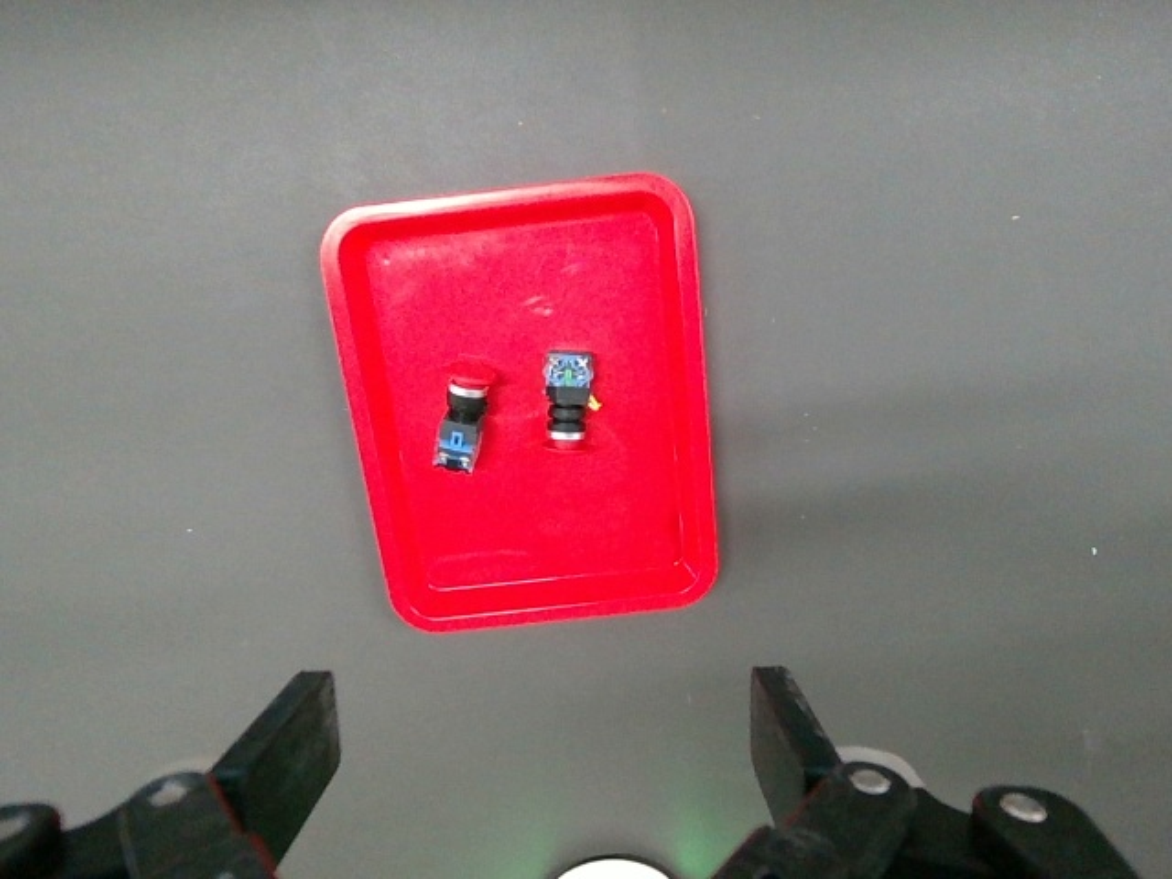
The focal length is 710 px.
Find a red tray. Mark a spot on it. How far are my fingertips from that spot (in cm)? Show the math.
Where the fingertips would meet: pixel (547, 715), depth: about 16.4 cm
Red tray: pixel (499, 279), depth: about 53.2 cm
Forward = object depth - fingertip depth = 53.2 - 16.4 = 36.8 cm
Right of the fingertips: about -5.9 cm
Down from the fingertips: about -18.8 cm
Total distance = sqrt(forward^2 + right^2 + down^2) = sqrt(36.8^2 + (-5.9)^2 + (-18.8)^2) = 41.7 cm
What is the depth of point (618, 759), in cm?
64.4
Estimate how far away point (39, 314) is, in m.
0.53
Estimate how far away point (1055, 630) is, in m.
0.61
